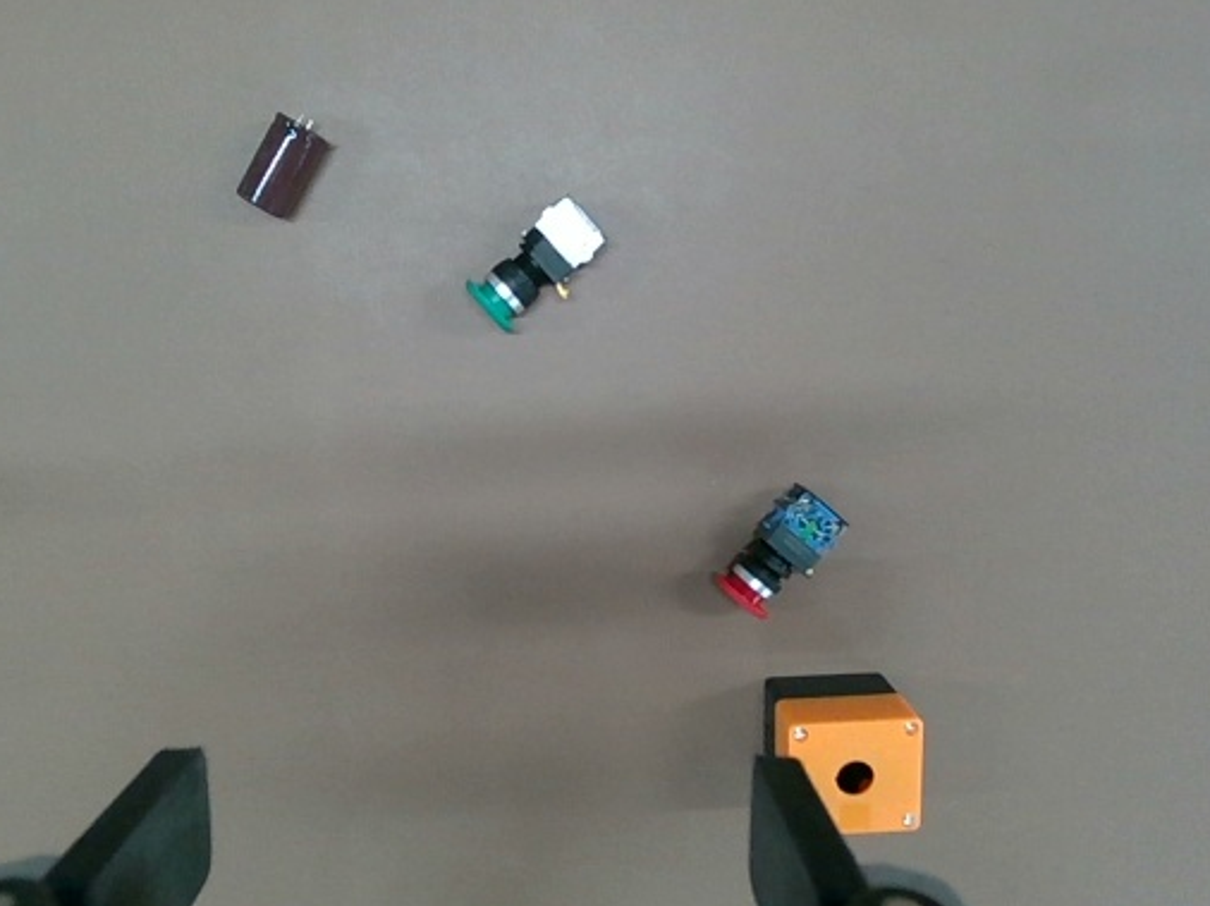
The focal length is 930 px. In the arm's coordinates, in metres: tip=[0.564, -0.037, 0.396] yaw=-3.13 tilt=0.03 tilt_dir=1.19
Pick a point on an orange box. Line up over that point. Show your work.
Orange box: pixel (847, 754)
Where the gripper would land: (532, 442)
Error right in the image: about 0.179 m
Error up in the image: about -0.176 m
Image right, in the arm's axes = (cos(yaw), sin(yaw)) = (cos(-3.13), sin(-3.13)) = (-1.000, -0.012)
Image up, in the arm's axes = (-sin(yaw), cos(yaw)) = (0.012, -1.000)
Move = error right * image right + error up * image up = 0.179 * (-1.000, -0.012) + (-0.176) * (0.012, -1.000) = (-0.181, 0.174) m
New position = tip + move = (0.564, -0.037) + (-0.181, 0.174) = (0.383, 0.137) m
Distance to move = sqrt((-0.181)^2 + 0.174^2) = 0.251 m
Lined up already (within 0.02 m)? 0.251 >= 0.02, so no
